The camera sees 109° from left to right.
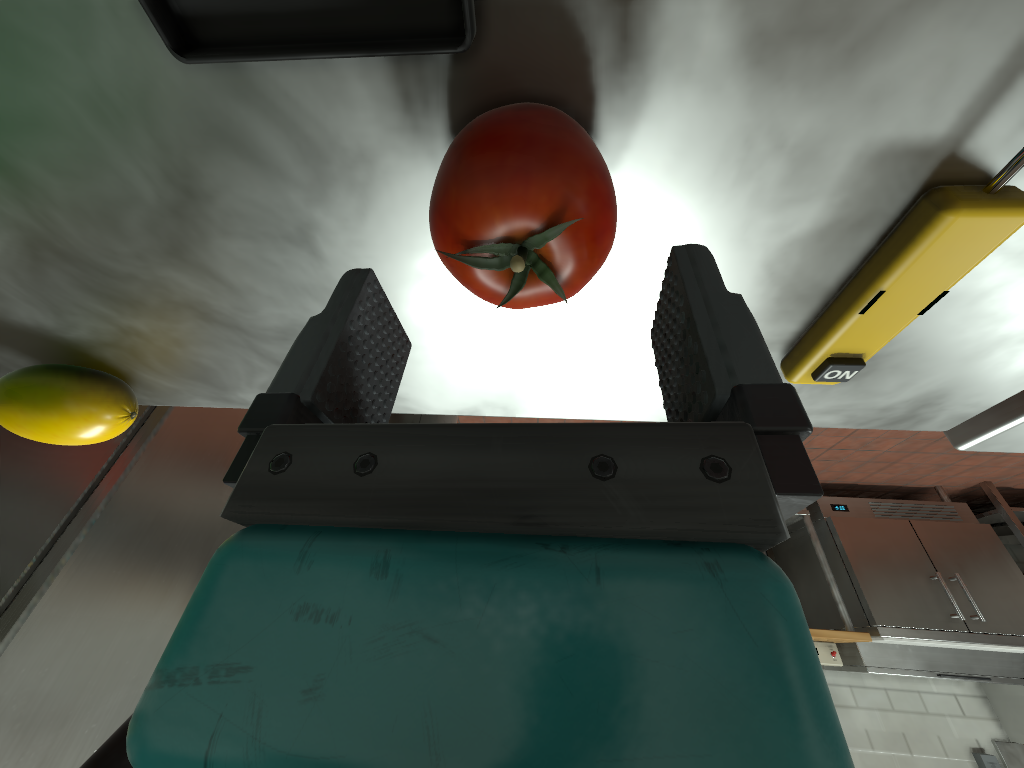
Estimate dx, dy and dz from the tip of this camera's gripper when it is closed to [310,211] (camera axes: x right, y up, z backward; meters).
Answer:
(-0.094, 0.050, -0.039)

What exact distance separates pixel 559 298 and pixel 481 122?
6.0 centimetres

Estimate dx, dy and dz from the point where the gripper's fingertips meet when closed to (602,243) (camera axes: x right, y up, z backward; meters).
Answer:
(0.027, 0.018, 0.007)

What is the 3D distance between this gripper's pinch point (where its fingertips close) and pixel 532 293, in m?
0.008

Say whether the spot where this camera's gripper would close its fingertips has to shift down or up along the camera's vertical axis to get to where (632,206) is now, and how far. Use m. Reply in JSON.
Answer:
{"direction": "up", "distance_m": 0.047}

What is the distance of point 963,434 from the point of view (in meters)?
0.297

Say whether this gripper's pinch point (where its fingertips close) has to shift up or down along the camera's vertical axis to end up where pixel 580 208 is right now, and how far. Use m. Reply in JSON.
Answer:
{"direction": "up", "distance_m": 0.024}

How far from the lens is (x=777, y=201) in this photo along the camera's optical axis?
150mm

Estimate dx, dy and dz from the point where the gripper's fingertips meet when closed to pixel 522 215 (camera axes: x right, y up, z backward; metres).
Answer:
(0.000, 0.022, 0.019)

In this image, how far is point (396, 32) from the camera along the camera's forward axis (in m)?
0.114

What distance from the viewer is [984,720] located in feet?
7.248

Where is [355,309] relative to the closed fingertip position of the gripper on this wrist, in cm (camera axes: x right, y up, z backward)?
(-4.9, -0.6, 1.8)

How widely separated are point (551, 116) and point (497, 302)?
0.060 m

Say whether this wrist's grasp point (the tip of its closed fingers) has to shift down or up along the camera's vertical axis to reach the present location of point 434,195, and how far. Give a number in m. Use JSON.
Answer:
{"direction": "up", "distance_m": 0.033}

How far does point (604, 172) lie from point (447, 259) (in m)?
0.057

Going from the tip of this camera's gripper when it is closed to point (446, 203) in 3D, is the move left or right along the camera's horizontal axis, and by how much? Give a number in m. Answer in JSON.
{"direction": "left", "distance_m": 0.023}

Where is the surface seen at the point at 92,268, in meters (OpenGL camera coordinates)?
(-0.230, 0.063, -0.203)

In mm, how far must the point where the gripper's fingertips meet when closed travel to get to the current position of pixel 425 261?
80

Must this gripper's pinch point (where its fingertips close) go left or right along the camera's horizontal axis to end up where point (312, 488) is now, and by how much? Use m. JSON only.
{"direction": "left", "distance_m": 0.039}

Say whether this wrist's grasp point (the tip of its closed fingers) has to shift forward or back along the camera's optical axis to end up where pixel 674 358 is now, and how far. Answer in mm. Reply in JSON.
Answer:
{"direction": "back", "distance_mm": 25}
